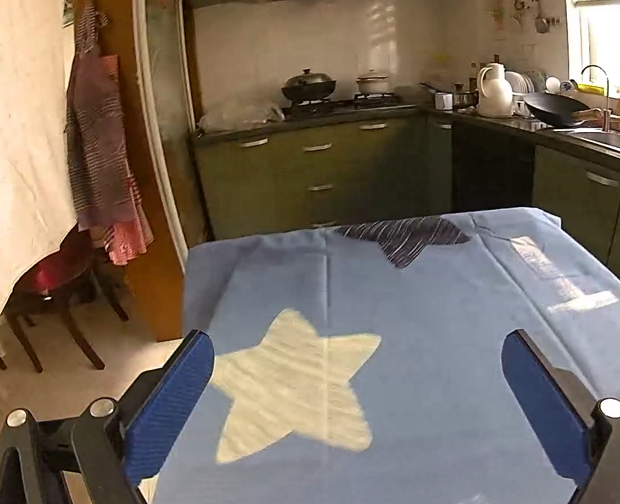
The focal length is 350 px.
[request] Pixel (390, 387) from pixel (564, 276), distance, in millimeters? Tell me briefly.
[reply] It's about 316 mm.
[request] Is the camera more than 300 mm away from pixel (534, 217)? True or false?
[reply] True.
[request] Please estimate how far pixel (402, 83) lies from the blue star-print tablecloth at (418, 320). (Unit: millimeters) Tell me briefly.
[reply] It's about 2216 mm.
